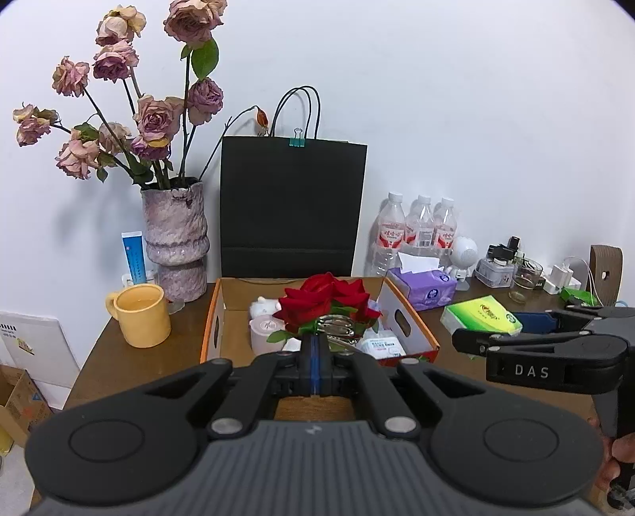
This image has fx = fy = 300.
For the point at (193,228) and the point at (392,224), whose distance to the camera is larger? Answer: point at (392,224)
The point at (193,228) to the point at (376,343), how far (centimetres)? Round it. Answer: 38
Distance of the point at (392,224) relative to the point at (568,238) (centimetres)? Round it. Answer: 83
